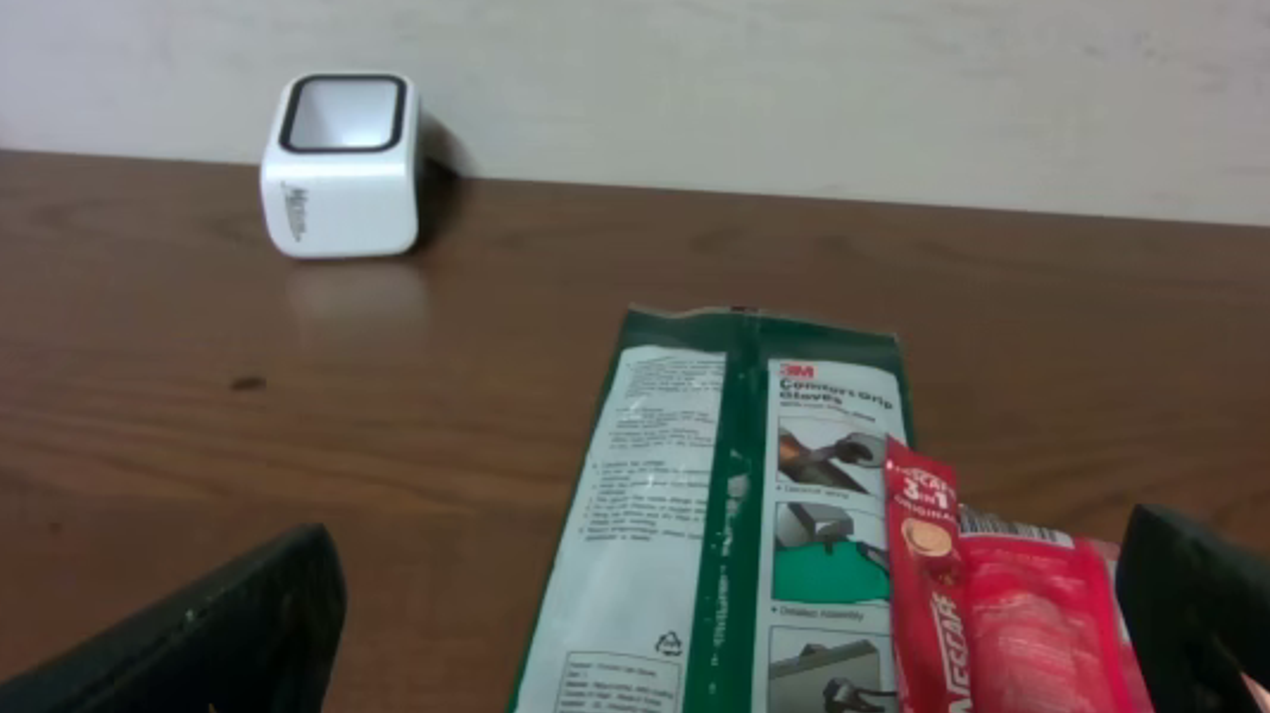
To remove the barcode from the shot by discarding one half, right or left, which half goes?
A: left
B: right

B

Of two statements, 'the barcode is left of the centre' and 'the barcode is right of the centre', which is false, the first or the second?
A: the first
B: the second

A

